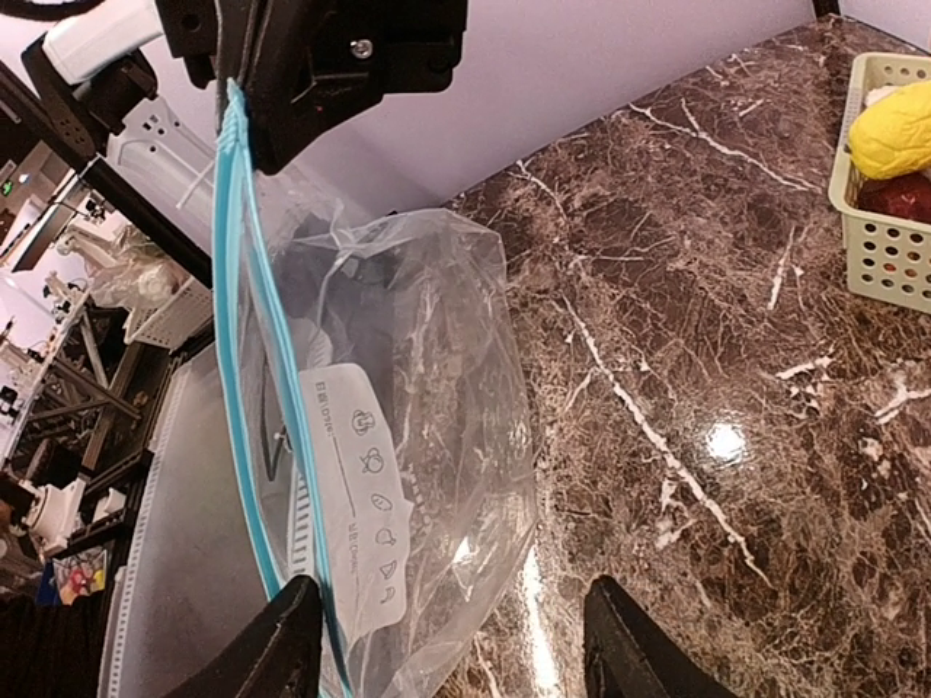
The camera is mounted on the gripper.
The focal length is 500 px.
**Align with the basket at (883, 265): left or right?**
Right

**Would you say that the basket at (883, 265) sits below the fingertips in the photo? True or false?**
False

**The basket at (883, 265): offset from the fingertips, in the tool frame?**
Right: 10.4 in, up: 1.5 in, forward: 6.4 in

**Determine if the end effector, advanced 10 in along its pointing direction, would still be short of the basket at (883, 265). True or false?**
False

